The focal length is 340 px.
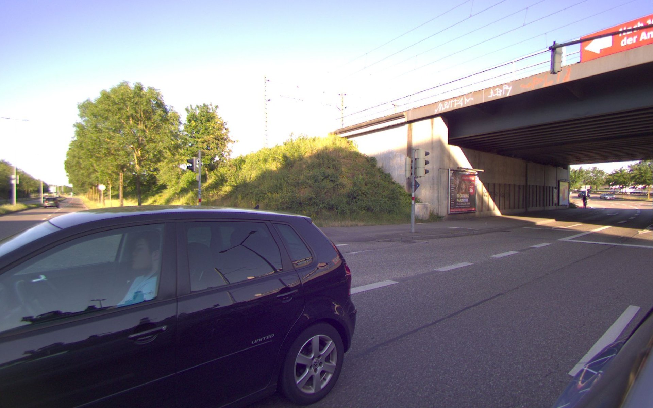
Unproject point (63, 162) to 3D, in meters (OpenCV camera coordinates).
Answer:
(-35.14, -4.98, 45.80)

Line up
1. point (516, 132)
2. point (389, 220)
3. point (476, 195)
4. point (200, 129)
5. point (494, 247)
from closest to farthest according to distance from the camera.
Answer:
point (494, 247)
point (389, 220)
point (516, 132)
point (476, 195)
point (200, 129)

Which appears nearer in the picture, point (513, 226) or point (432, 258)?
point (432, 258)

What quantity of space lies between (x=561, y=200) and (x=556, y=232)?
2665 centimetres

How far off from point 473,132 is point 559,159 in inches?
876

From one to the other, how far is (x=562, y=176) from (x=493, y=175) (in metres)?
18.4

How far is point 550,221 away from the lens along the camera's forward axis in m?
21.4

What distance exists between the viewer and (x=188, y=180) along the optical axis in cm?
4724

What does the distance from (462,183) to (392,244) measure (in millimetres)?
12247

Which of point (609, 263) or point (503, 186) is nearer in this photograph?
point (609, 263)

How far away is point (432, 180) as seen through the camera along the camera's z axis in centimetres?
2083

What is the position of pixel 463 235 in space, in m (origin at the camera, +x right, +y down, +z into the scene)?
(6.01, 1.44, 14.41)

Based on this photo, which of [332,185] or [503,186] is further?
[503,186]

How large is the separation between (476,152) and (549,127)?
497cm

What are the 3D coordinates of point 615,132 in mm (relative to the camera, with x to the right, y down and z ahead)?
(17617, -3941, 20309)

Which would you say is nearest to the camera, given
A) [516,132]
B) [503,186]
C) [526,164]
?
[516,132]

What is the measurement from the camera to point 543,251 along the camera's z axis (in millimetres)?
9785

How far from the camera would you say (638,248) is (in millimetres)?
10241

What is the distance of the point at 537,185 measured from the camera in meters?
31.7

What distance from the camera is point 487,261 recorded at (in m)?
8.23

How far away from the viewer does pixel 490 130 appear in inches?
811

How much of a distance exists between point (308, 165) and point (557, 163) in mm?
31893

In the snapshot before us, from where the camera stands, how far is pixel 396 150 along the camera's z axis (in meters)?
23.2
